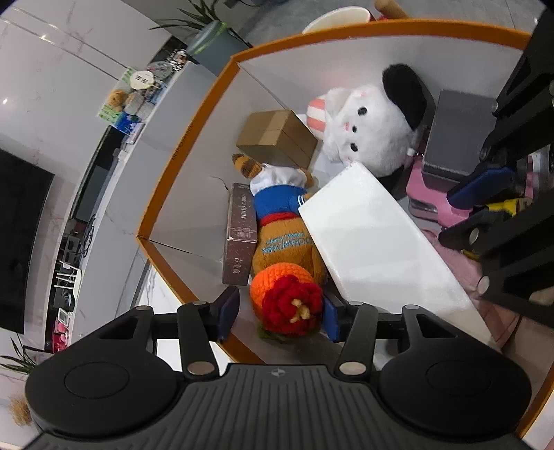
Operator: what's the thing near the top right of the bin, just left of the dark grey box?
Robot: it's a white plush toy with black and pink parts.
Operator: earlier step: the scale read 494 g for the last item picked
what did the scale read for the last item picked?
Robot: 494 g
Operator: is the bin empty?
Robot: no, it has several toys and boxes in it.
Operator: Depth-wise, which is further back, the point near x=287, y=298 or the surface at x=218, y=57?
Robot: surface at x=218, y=57
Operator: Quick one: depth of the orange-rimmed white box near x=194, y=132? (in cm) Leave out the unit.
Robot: 24.1
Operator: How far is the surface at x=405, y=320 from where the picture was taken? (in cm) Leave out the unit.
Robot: 8.2
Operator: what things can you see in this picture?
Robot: a bin with plush toys and boxes, a potted plant, black gripper fingers
